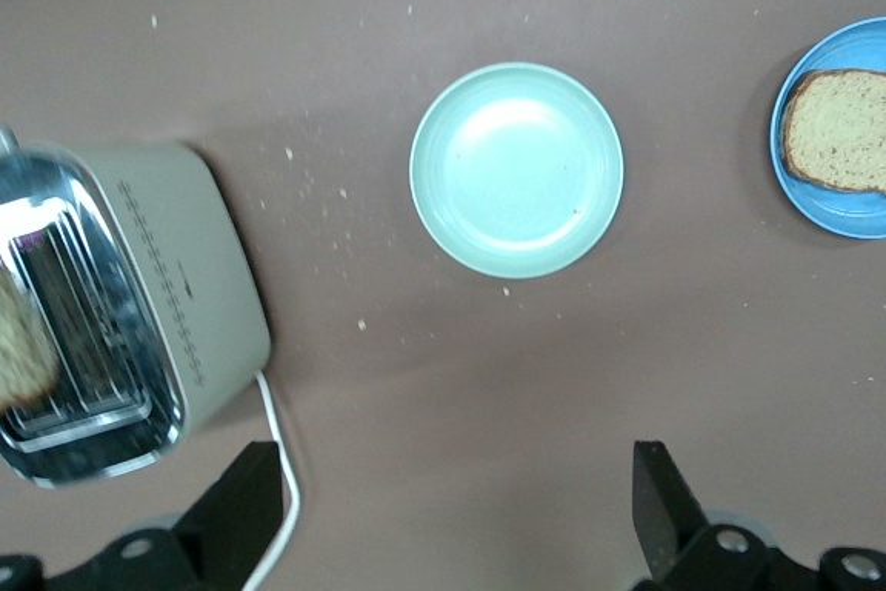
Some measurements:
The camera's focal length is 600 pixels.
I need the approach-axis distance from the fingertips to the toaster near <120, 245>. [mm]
The gripper's remaining advance to be level with the toaster near <120, 245> is 257mm.

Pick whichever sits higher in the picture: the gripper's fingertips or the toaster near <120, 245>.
In the picture, the toaster near <120, 245> appears higher than the gripper's fingertips.

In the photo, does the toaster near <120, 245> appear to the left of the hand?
Yep.

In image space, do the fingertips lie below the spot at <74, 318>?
Yep.

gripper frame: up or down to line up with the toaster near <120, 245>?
To aim directly at the toaster near <120, 245>, the end effector must shift, in its own frame, up.

